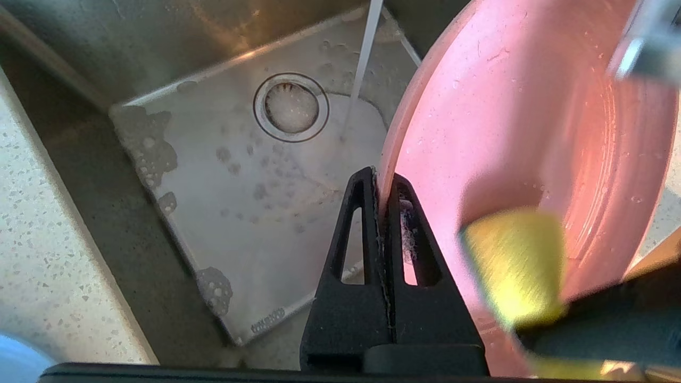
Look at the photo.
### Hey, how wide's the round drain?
approx. 11.6 cm

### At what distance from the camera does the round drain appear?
approx. 54.6 cm

